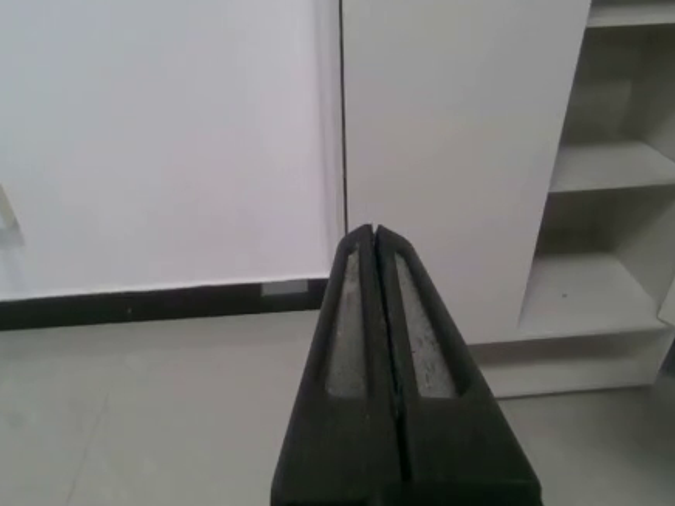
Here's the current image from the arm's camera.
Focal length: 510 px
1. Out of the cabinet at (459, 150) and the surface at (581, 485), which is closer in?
the cabinet at (459, 150)
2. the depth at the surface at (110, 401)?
0.721 m
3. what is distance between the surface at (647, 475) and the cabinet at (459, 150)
0.503 m
